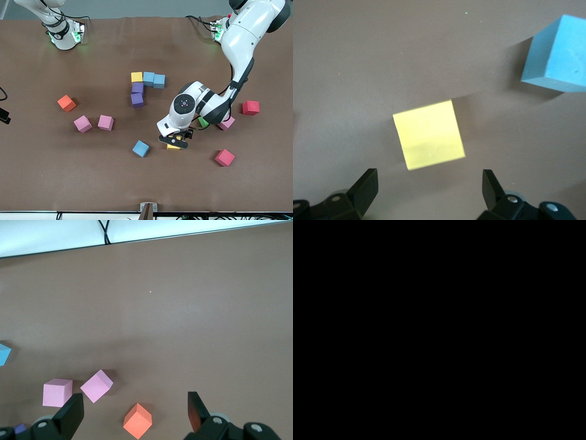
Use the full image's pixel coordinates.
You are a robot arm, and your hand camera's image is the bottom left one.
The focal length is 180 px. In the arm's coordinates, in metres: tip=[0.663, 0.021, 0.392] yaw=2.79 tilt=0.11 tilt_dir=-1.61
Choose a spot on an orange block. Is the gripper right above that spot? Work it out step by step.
Orange block: at (137, 424)
Spot straight below the gripper: (147, 348)
Error right in the image ≈ -0.030 m
Error up in the image ≈ -0.211 m
Image right, in the arm's axes = (cos(yaw), sin(yaw)) = (cos(2.79), sin(2.79)) = (-0.939, 0.344)
Image up, in the arm's axes = (-sin(yaw), cos(yaw)) = (-0.344, -0.939)
Move = error right * image right + error up * image up = -0.030 * (-0.939, 0.344) + (-0.211) * (-0.344, -0.939) = (0.101, 0.188) m
New position = tip + move = (0.663, 0.021) + (0.101, 0.188) = (0.764, 0.209) m
Distance to move = sqrt(0.101^2 + 0.188^2) = 0.213 m
Lined up (within 0.02 m)? 0.213 >= 0.02, so no
